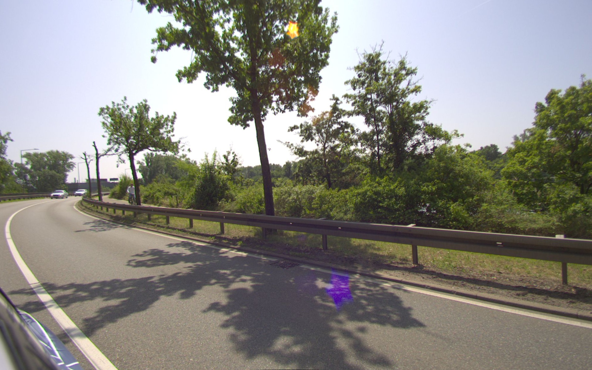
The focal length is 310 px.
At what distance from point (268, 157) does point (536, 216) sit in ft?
22.7

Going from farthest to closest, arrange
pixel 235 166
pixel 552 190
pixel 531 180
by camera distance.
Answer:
pixel 235 166, pixel 531 180, pixel 552 190

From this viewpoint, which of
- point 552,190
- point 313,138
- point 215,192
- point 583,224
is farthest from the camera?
point 313,138

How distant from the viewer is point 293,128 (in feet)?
61.7

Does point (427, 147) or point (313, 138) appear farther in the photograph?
point (313, 138)

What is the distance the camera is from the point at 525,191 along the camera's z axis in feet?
30.2

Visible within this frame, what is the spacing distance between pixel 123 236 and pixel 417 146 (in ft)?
36.2

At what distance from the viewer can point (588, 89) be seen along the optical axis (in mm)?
8499

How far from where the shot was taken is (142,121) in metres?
16.1

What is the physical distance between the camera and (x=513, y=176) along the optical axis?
9738mm

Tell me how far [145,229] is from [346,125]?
12.7 m

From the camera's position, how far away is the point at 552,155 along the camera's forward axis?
8570 millimetres

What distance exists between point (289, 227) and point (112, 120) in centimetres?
1347

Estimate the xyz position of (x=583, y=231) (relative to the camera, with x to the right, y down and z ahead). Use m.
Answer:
(6.37, 1.01, 6.69)

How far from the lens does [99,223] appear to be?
14425 mm

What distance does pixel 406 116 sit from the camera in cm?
1094

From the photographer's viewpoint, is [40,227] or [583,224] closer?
[583,224]

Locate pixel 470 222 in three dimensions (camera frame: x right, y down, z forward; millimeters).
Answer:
(4684, 975, 8028)

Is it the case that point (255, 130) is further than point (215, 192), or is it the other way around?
point (215, 192)

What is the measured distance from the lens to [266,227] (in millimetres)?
7416

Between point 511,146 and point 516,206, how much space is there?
3745 mm

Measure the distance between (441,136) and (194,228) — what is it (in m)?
9.17

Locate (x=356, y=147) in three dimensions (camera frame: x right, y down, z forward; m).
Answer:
(2.75, -1.49, 12.89)
